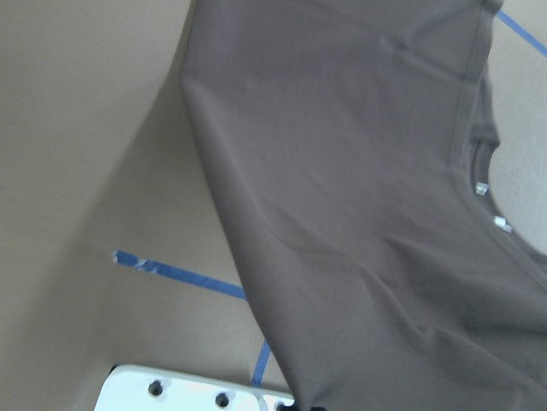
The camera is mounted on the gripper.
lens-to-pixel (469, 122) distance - 0.449 m.
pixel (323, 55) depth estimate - 0.391 m.
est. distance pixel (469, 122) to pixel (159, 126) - 0.315 m.
